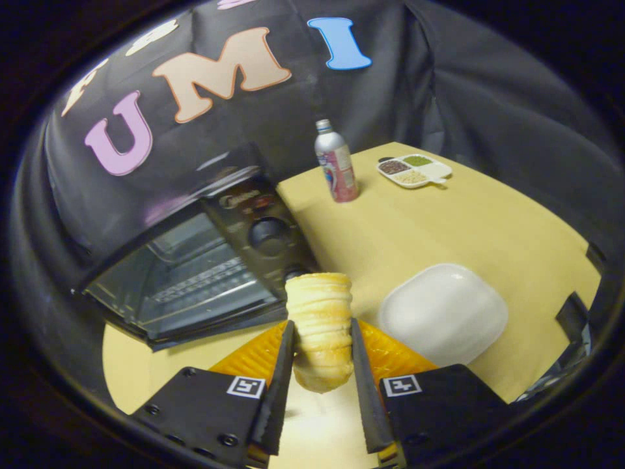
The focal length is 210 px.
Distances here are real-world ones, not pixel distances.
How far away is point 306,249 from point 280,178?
53.3 centimetres

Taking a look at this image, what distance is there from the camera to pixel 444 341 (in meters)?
0.165

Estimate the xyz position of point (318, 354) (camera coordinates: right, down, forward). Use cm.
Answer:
(0.2, 8.0, 10.5)

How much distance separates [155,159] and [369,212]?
0.668 metres

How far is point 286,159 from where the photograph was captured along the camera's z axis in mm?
644

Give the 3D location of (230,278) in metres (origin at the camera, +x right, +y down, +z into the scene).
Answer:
(-0.130, 0.078, 0.314)

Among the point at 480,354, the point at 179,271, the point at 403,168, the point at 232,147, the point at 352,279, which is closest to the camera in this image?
the point at 480,354

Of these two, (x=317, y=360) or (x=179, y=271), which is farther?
(x=179, y=271)

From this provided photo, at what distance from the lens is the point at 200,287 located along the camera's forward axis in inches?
12.41

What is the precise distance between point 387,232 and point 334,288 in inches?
8.98

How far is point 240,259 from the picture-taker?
19.5 centimetres

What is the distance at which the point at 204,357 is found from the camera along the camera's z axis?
0.234 meters

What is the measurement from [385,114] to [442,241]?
597 mm

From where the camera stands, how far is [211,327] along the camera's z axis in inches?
9.39

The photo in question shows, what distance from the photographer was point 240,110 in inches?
19.72

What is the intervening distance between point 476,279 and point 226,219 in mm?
274

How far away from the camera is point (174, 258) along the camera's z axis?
397 millimetres

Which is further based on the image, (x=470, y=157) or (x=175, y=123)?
(x=470, y=157)

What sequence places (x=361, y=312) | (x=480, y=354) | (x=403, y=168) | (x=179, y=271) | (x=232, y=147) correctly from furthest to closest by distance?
(x=232, y=147), (x=403, y=168), (x=179, y=271), (x=361, y=312), (x=480, y=354)

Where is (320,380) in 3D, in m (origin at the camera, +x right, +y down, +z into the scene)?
(0.003, 0.099, 0.098)

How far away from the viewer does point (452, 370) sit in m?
0.054

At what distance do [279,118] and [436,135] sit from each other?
0.636 m

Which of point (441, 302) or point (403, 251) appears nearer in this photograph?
point (441, 302)
